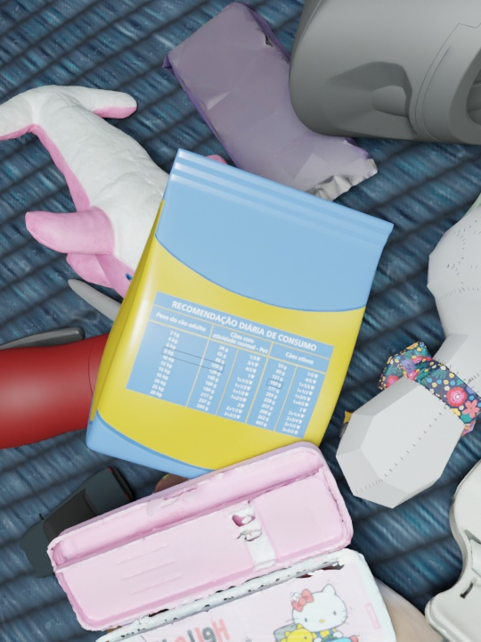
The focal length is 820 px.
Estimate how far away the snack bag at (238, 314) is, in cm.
56.4
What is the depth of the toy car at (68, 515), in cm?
68.1
